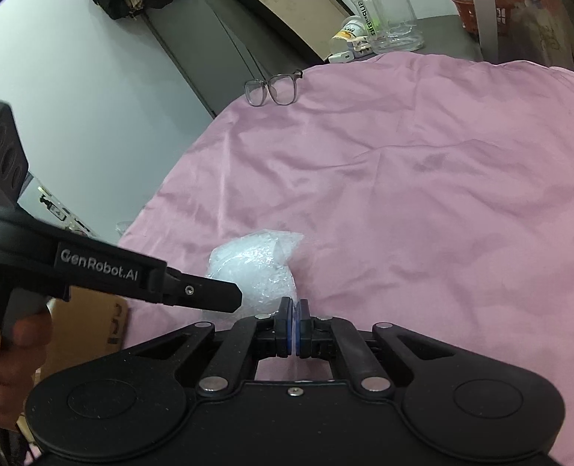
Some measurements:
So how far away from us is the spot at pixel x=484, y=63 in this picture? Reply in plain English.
Judging by eye, the spot at pixel x=484, y=63 is 0.242 metres from the camera.
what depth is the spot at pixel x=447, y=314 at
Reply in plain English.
In camera coordinates, the spot at pixel x=447, y=314 has a depth of 0.130 metres.
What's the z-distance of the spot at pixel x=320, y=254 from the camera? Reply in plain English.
Measured from the camera, the spot at pixel x=320, y=254 is 0.205 metres away.
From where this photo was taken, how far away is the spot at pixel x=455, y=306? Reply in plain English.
The camera sees the spot at pixel x=455, y=306 at a depth of 0.131 metres.
